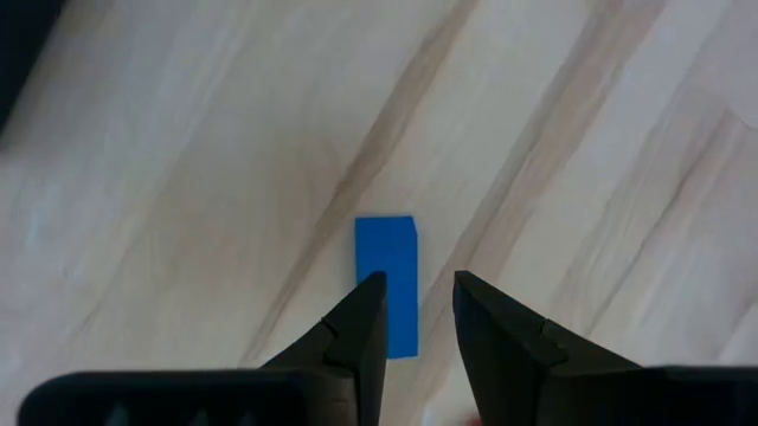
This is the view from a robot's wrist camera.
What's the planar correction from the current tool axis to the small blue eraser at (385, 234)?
Left 0.9 centimeters, up 0.5 centimeters
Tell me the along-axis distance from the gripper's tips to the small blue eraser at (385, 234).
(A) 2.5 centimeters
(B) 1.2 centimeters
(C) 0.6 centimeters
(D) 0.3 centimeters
A
